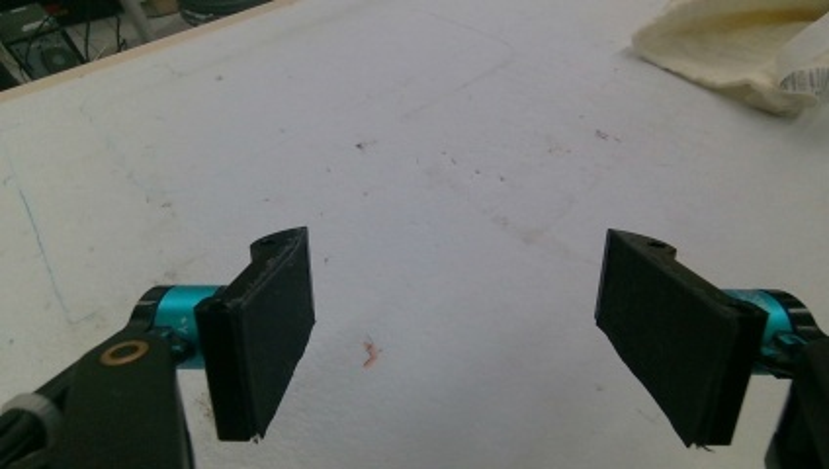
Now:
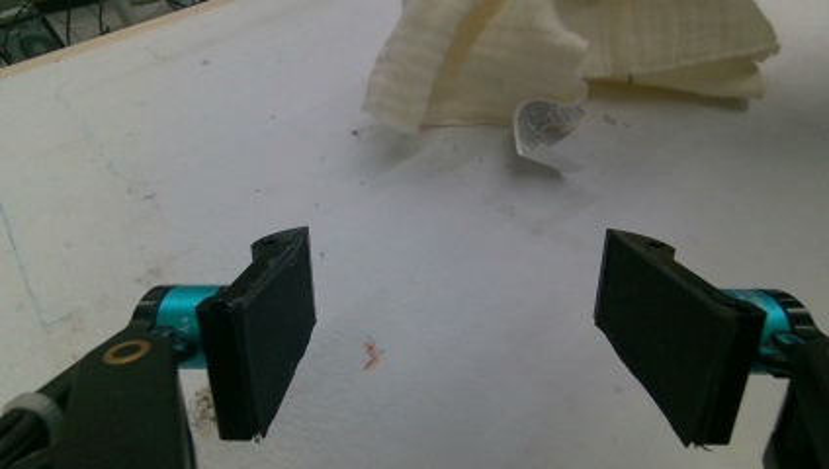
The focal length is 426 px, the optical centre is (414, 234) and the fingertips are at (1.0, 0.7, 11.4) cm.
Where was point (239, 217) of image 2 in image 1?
[249, 225]
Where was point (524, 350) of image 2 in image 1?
[514, 351]
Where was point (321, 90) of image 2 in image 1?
[328, 105]
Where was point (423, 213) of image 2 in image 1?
[421, 223]
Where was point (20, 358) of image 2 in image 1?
[48, 353]
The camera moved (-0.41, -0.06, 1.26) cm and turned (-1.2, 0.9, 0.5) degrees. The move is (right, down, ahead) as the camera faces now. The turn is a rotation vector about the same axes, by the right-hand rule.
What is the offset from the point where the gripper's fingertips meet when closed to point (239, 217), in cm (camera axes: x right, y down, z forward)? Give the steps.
Same point in image 1: (249, 225)
Lens distortion: small
With the camera's turn undone = (249, 225) rotated by (1.2, -0.9, -0.5) degrees = (241, 217)
Shift in x = 241 − 239 = 2 px, too small to triangulate
Estimated depth ≈ 20.9 cm
Right of the camera = (x − centre x) × depth / focal length = (239 − 414) × 20.9 / 426 = -8.6 cm
Down from the camera = (y − centre y) × depth / focal length = (217 − 234) × 20.9 / 426 = -0.8 cm
From the fingertips = (right, down, depth) − fingertips = (-8.6, -0.8, 20.9) − (1.0, 0.7, 11.4) = (-9.6, -1.5, 9.5) cm
Between the fingers? no
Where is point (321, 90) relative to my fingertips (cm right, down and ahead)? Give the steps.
Same point in image 1: (328, 105)
Lens distortion: small
With the camera's turn undone = (328, 105) rotated by (1.2, -0.9, -0.5) degrees = (319, 96)
Shift in y = 96 − 90 = 6 px, too small to triangulate
Estimated depth ≈ 28.1 cm
Right of the camera = (x − centre x) × depth / focal length = (321 − 414) × 28.1 / 426 = -6.1 cm
Down from the camera = (y − centre y) × depth / focal length = (90 − 234) × 28.1 / 426 = -9.5 cm
From the fingertips = (right, down, depth) − fingertips = (-6.1, -9.5, 28.1) − (1.0, 0.7, 11.4) = (-7.1, -10.2, 16.7) cm
Between the fingers? no
